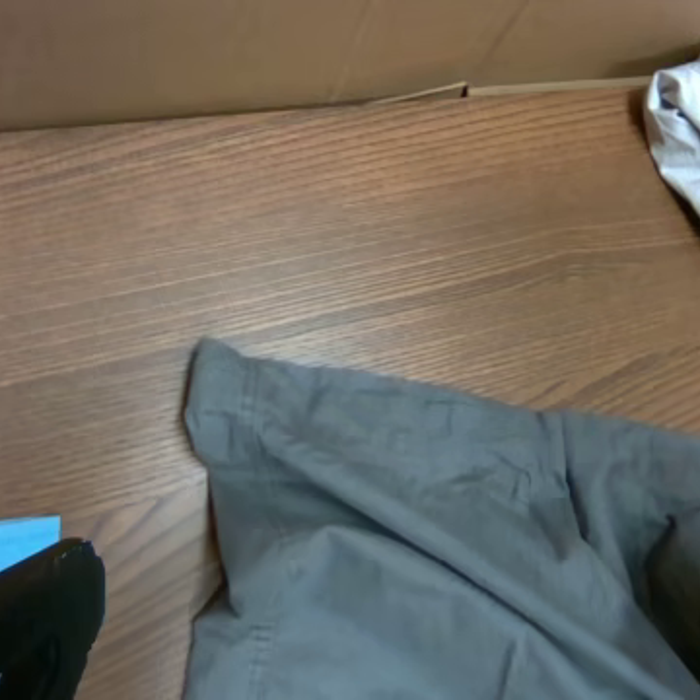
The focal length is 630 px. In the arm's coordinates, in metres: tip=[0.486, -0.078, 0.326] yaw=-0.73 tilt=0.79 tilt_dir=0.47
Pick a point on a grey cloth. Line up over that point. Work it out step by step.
Grey cloth: at (471, 541)
Going straight down, the gripper lands at: (218, 535)
Offset right in the image ≈ 0.170 m
Offset up in the image ≈ -0.002 m
Image right, in the arm's axes = (cos(yaw), sin(yaw)) = (cos(-0.73), sin(-0.73)) = (0.745, -0.667)
Image up, in the arm's axes = (-sin(yaw), cos(yaw)) = (0.667, 0.745)
Move = offset right · image right + offset up · image up = 0.170 · (0.745, -0.667) + (-0.002) · (0.667, 0.745) = (0.125, -0.115) m
New position = tip + move = (0.486, -0.078) + (0.125, -0.115) = (0.611, -0.193) m
Distance to move = √(0.125² + (-0.115)²) = 0.170 m
Lined up to begin with (within 0.02 m)? 0.170 ≥ 0.02, so no
